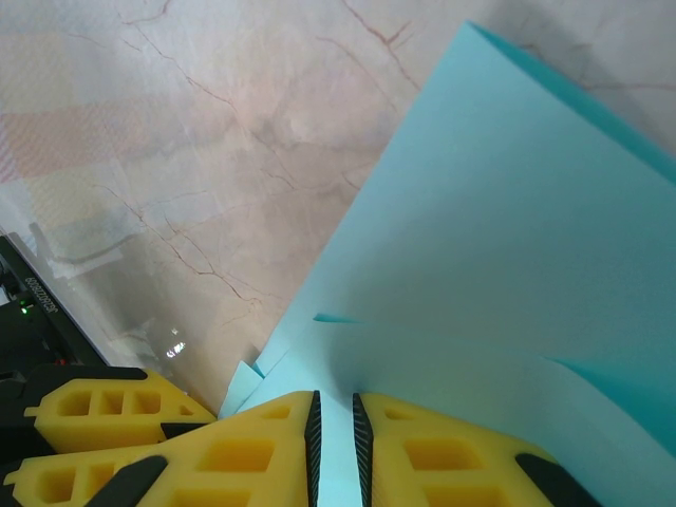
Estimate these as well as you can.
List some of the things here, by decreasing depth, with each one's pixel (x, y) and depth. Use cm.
1. blue paper sheet: [245, 379]; 13.0 cm
2. blue paper sheet: [533, 398]; 6.1 cm
3. blue paper sheet: [508, 208]; 5.4 cm

